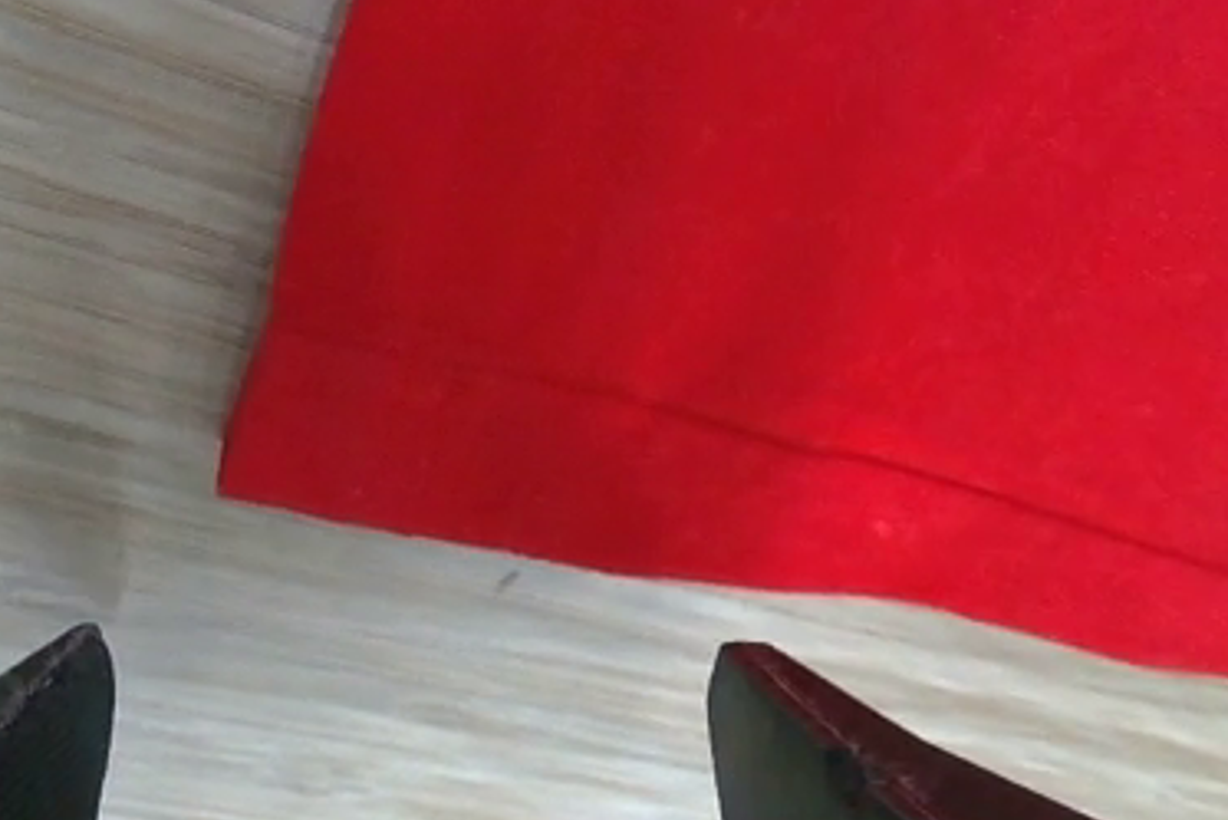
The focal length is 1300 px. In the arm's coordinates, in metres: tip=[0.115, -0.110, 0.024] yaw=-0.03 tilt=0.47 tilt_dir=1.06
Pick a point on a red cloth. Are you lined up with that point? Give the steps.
Red cloth: at (910, 159)
Where the gripper would land: (388, 599)
Gap right in the image ≈ 0.062 m
Gap up in the image ≈ 0.053 m
Image right, in the arm's axes = (cos(yaw), sin(yaw)) = (cos(-0.03), sin(-0.03)) = (1.000, -0.030)
Image up, in the arm's axes = (-sin(yaw), cos(yaw)) = (0.030, 1.000)
Move = gap right × image right + gap up × image up = 0.062 × (1.000, -0.030) + 0.053 × (0.030, 1.000) = (0.064, 0.051) m
Target = tip + move = (0.115, -0.110) + (0.064, 0.051) = (0.179, -0.059) m
Distance to move = √(0.064² + 0.051²) = 0.082 m
Lined up (within 0.02 m)? 0.082 ≥ 0.02, so no
